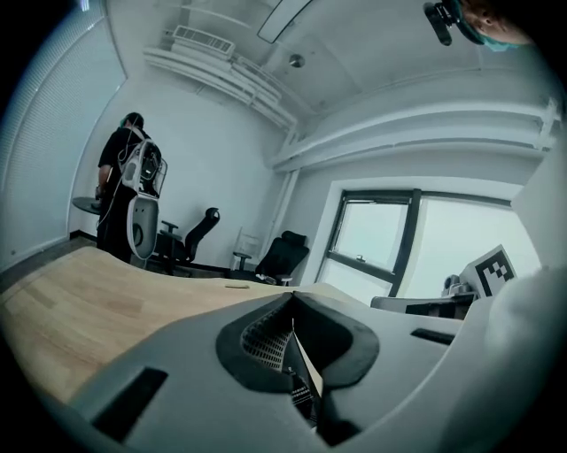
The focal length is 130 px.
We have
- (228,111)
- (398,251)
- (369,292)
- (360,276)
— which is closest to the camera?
(398,251)

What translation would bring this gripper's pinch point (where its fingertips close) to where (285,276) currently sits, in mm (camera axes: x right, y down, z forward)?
(-22, 394, 1057)

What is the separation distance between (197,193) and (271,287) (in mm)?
1808

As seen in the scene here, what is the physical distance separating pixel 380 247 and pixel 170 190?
8.996 ft

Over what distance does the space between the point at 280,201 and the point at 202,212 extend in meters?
1.209

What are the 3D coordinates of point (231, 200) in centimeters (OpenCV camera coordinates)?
(-89.1, -42.8, 203.6)

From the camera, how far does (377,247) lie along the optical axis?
52.08 inches

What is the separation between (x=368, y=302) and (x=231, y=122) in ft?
10.396

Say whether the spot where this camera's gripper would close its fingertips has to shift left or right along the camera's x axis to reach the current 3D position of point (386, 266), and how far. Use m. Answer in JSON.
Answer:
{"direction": "right", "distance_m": 1.031}

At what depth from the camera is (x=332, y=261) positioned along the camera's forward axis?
1.710 metres

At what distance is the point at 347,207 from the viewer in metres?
1.749

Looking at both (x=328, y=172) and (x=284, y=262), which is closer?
(x=284, y=262)

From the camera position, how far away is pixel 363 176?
1.309m

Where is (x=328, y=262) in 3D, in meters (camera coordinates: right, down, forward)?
(0.558, 0.483, 1.757)

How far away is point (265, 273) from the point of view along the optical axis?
5.062 feet

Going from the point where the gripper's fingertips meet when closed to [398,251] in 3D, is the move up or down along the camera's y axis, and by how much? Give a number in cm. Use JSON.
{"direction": "down", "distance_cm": 19.4}

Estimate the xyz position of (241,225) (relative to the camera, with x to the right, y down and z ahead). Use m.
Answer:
(-0.771, -0.031, 2.185)

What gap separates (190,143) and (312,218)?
207.2cm

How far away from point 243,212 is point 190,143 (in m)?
1.357

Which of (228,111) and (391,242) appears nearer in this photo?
(391,242)

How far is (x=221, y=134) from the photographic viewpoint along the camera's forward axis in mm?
1745

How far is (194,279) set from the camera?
47.2cm

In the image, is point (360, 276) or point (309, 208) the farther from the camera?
point (309, 208)

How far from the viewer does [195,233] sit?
1544mm

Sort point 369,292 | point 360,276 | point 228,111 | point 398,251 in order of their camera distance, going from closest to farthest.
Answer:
1. point 398,251
2. point 369,292
3. point 360,276
4. point 228,111

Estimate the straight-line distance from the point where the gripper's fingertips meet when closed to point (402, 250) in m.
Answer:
1.454

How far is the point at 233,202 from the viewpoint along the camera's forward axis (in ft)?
6.739
